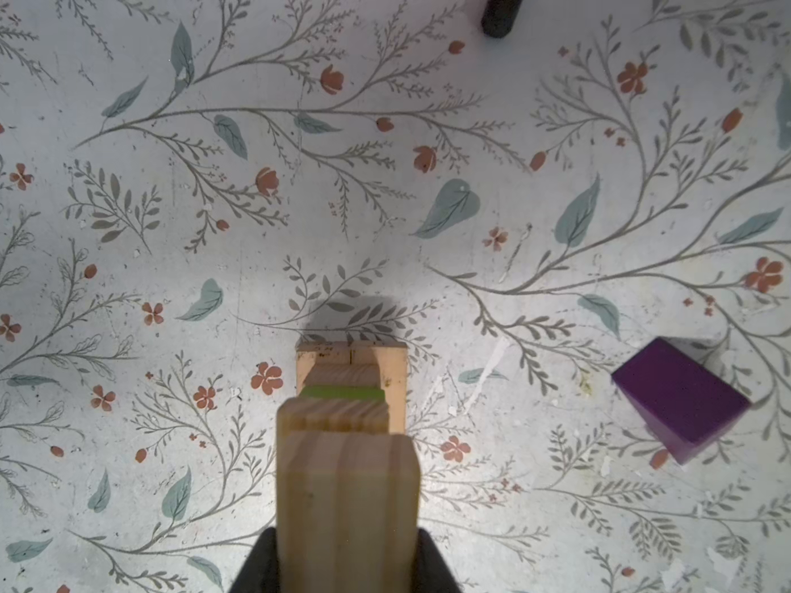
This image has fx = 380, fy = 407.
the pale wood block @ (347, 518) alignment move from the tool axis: Right by 1 mm, up by 24 mm
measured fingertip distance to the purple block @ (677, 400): 169 mm
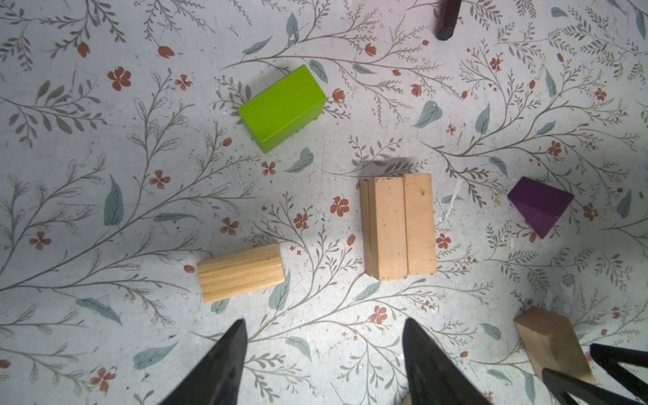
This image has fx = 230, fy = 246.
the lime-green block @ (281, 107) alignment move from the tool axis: Left by 29 mm, up by 71 mm
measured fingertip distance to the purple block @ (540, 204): 242 mm
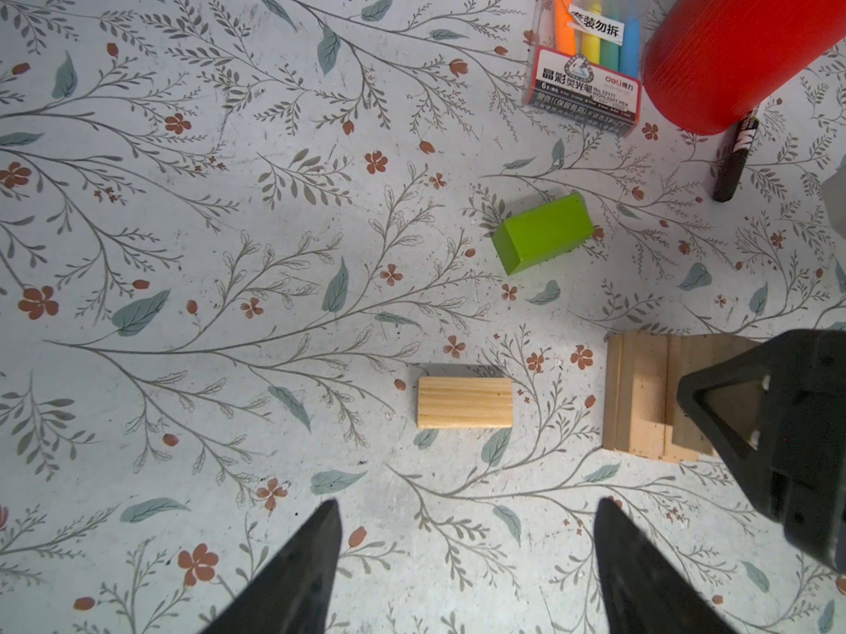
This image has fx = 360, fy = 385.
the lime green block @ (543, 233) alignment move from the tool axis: Right by 54 mm, up by 28 mm
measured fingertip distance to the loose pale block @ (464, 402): 127 mm
